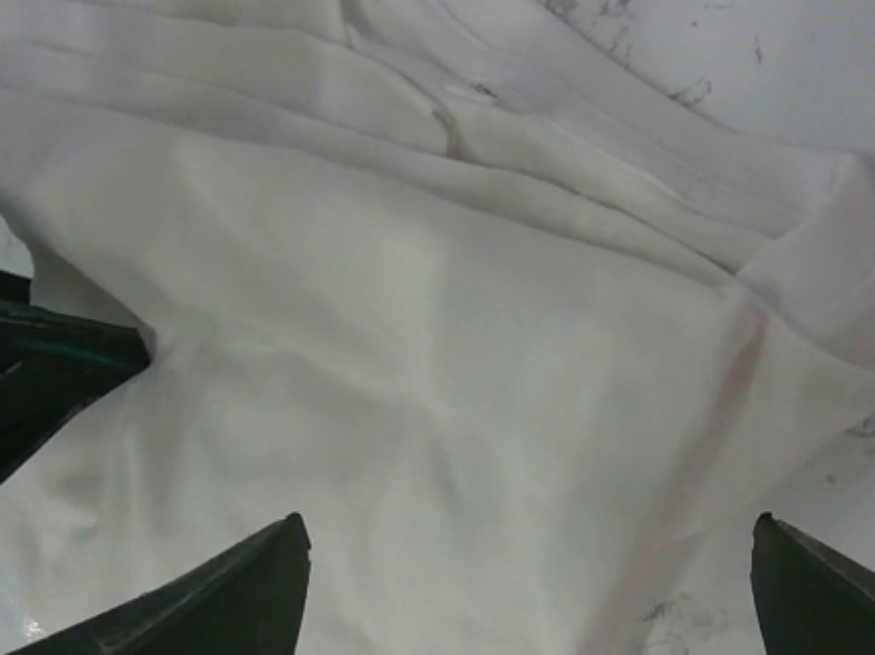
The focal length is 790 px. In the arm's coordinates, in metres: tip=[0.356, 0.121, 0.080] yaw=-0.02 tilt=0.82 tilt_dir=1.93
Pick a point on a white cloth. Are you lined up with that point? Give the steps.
White cloth: at (485, 312)
Going straight down, the gripper lands at: (606, 489)
Offset right in the image ≈ -0.030 m
Offset up in the image ≈ 0.043 m
Image right, in the arm's axes = (cos(yaw), sin(yaw)) = (cos(-0.02), sin(-0.02)) = (1.000, -0.020)
Image up, in the arm's axes = (-sin(yaw), cos(yaw)) = (0.020, 1.000)
Move = offset right × image right + offset up × image up = -0.030 × (1.000, -0.020) + 0.043 × (0.020, 1.000) = (-0.029, 0.044) m
Target = tip + move = (0.356, 0.121) + (-0.029, 0.044) = (0.327, 0.165) m
Length of the move = √((-0.029)² + 0.044²) = 0.053 m
Lined up (within 0.02 m)? 0.053 ≥ 0.02, so no
